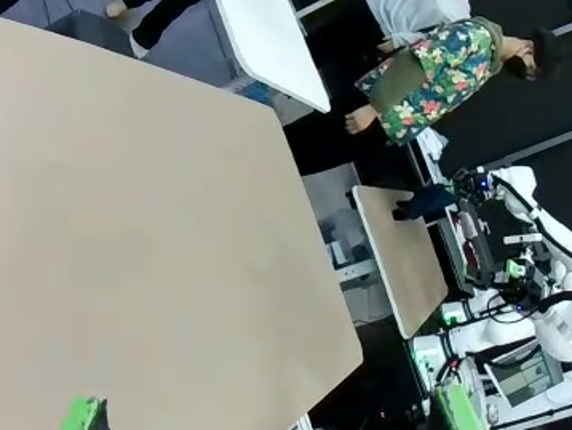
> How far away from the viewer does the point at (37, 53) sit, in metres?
Roughly 0.628 metres.
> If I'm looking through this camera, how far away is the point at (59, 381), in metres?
0.494 metres or so.
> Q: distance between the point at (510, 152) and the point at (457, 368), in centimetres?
288.1 centimetres
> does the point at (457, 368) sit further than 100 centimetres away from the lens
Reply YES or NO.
YES
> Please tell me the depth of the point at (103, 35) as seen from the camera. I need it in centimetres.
It's about 164.1 centimetres away.
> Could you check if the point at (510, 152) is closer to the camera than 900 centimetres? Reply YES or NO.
YES
